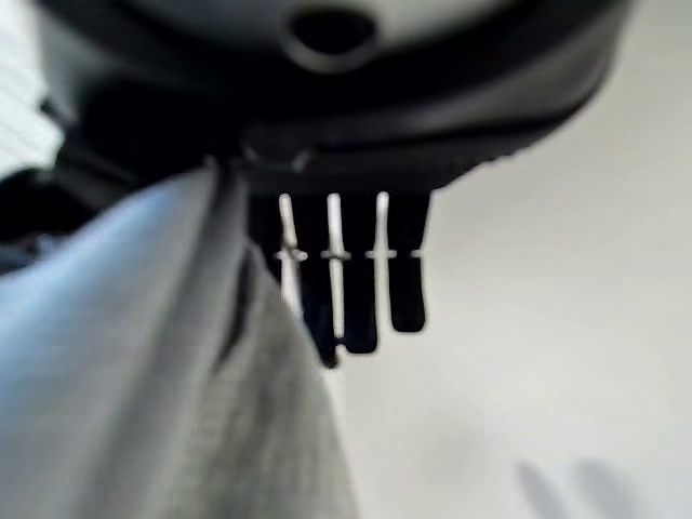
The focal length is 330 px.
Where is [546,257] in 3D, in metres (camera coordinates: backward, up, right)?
(-0.419, 0.016, 0.259)

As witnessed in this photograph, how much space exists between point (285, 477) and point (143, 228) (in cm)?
6.6

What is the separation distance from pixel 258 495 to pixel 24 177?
24.4 centimetres

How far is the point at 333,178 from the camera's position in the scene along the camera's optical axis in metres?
0.08

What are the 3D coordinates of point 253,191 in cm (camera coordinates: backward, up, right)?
(-8.3, 2.0, -2.3)

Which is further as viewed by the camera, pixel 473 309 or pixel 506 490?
pixel 473 309

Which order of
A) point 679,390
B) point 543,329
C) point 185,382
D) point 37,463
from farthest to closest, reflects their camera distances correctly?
point 543,329
point 679,390
point 185,382
point 37,463

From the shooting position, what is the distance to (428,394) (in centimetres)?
50.1

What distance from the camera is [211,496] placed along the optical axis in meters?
0.07

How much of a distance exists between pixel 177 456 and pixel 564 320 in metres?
0.42

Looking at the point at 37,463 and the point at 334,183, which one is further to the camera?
the point at 334,183

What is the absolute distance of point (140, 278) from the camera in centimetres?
6.2

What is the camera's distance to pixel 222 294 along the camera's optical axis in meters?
0.07

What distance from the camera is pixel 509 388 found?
0.40 metres

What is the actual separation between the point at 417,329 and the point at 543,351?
1.163ft

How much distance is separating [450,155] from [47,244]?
0.800ft

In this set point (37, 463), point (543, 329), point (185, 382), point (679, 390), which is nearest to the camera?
point (37, 463)

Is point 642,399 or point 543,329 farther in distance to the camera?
point 543,329

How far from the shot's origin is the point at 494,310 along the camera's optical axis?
0.45 metres

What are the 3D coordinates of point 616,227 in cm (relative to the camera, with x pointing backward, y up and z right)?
(-36.2, 4.7, 30.2)

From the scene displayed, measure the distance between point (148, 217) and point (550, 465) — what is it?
421mm

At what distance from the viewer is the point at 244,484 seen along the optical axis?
0.07 metres

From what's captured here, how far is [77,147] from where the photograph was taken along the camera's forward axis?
6.0 centimetres
